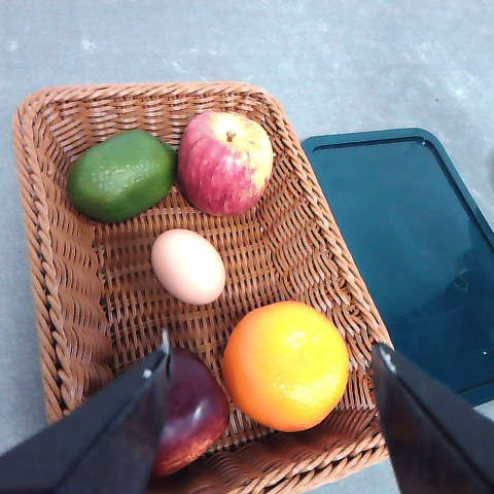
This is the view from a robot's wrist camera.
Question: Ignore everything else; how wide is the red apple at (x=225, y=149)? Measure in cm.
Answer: 6.8 centimetres

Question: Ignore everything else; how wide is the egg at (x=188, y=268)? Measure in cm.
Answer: 4.3 centimetres

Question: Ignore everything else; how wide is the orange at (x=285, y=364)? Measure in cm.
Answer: 7.5 centimetres

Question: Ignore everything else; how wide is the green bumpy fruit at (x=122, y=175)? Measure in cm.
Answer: 5.3 centimetres

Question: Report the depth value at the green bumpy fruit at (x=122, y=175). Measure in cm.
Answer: 31.6 centimetres

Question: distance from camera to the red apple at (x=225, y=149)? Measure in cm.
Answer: 32.4 centimetres

